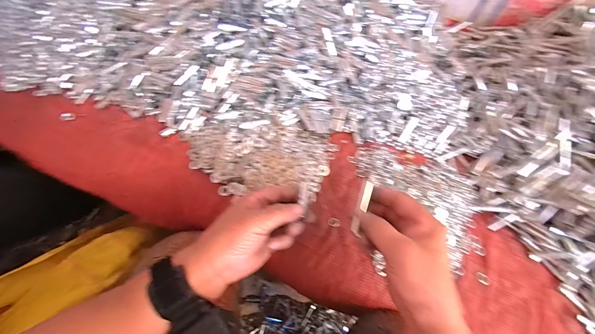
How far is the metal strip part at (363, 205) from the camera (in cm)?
29.2
